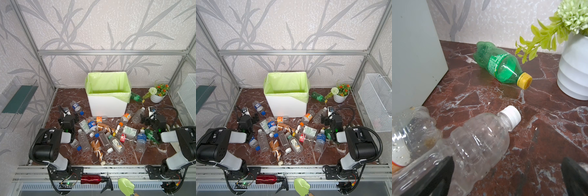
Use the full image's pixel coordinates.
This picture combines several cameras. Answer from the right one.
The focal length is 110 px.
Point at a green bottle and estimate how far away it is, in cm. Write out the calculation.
Pixel: (501, 66)
Opposite edges: (495, 77), (509, 53)
Span in the image = √((509 - 495)² + (77 - 53)²) = 28 px
True span ≈ 5.7 cm
Distance = focal length × true span / span in the image = 110 × 5.7 / 28 = 22.4 cm
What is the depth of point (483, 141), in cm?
12.5
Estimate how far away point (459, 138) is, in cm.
12.0
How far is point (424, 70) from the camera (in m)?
0.20
